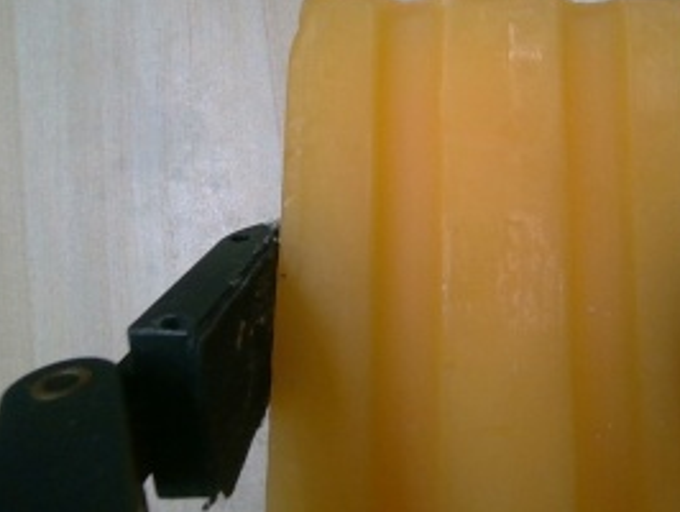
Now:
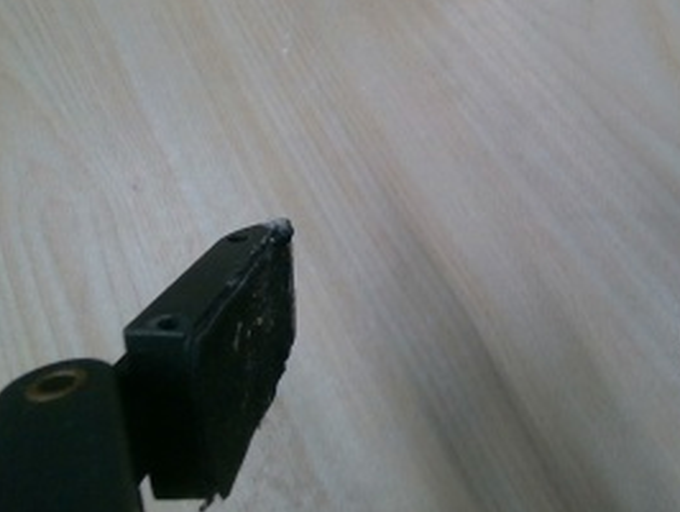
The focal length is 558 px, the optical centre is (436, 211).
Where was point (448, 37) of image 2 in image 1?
out of view
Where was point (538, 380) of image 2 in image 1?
out of view
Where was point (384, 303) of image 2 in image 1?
out of view
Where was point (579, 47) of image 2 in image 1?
out of view
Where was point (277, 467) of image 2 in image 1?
out of view
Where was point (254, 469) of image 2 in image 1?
out of view
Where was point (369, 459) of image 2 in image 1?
out of view
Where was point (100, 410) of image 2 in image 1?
on the gripper
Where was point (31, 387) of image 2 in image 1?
on the gripper
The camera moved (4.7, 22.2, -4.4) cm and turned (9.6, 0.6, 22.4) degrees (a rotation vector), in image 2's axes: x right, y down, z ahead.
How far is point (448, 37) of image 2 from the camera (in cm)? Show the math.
Same point in image 1: out of view, so can't triangulate
Estimated depth ≈ 17.2 cm
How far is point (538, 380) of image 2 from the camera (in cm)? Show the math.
Same point in image 1: out of view, so can't triangulate
Estimated depth ≈ 14.2 cm
